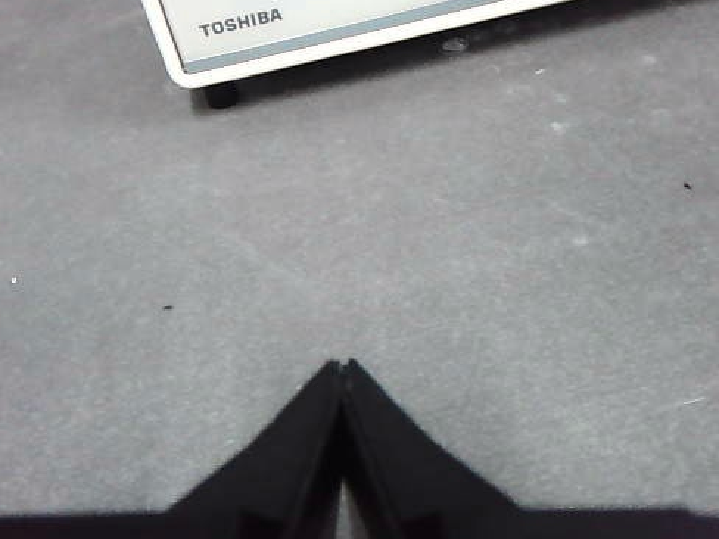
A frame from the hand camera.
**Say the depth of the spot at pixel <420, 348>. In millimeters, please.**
about 239 millimeters

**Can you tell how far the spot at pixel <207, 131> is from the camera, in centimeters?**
about 36.9 centimeters

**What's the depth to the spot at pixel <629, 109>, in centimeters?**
about 32.5 centimeters

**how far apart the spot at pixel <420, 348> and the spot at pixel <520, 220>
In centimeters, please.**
about 7.8 centimeters

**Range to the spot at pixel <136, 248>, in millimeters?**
about 304 millimeters

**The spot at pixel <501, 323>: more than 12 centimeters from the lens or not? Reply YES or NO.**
YES

